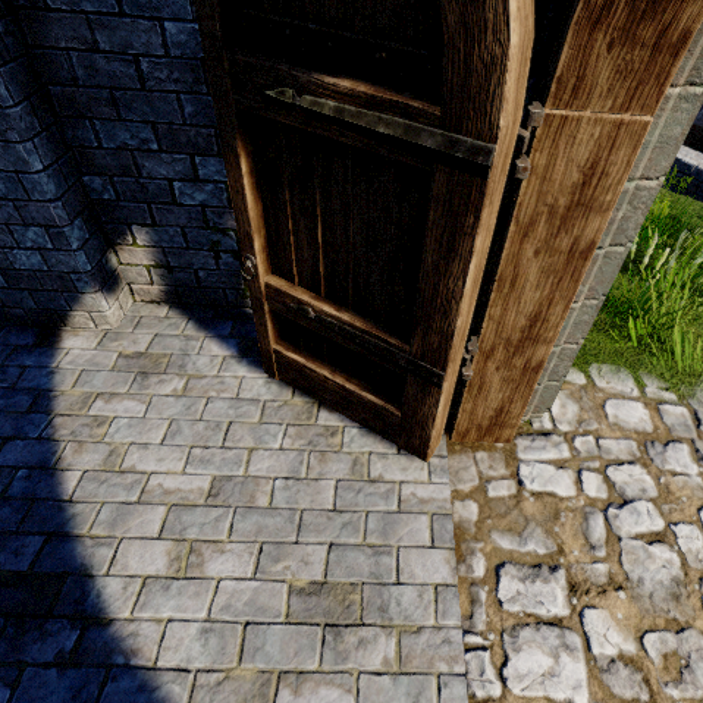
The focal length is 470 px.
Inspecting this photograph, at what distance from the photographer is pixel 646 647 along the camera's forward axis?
2392 mm

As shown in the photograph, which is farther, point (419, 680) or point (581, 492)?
point (581, 492)

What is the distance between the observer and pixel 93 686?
2376 mm

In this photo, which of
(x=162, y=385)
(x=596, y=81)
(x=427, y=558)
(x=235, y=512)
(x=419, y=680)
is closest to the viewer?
(x=596, y=81)

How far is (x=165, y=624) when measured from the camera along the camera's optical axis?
2521 millimetres

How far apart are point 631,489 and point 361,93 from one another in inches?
111

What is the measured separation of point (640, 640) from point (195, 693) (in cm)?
215

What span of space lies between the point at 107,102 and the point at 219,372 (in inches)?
72.7

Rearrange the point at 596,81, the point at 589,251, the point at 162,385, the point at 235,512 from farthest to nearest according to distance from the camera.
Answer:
the point at 162,385 → the point at 235,512 → the point at 589,251 → the point at 596,81

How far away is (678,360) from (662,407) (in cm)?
51

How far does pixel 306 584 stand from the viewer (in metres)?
2.61

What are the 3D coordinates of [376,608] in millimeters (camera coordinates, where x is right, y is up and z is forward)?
(144, -1286, 2530)

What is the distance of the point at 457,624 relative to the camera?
2.47 m

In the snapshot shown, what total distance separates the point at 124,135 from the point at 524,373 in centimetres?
281

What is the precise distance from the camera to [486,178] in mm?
1530

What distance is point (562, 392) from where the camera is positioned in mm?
3403

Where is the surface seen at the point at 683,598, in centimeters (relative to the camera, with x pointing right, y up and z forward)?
(180, -132, 253)

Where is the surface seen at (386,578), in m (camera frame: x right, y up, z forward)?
(0.20, -1.19, 2.62)

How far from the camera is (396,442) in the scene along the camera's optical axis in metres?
3.06

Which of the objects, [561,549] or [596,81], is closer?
[596,81]

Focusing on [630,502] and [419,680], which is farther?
[630,502]

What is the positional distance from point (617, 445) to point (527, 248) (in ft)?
6.22

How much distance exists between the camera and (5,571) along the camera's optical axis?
8.86 ft
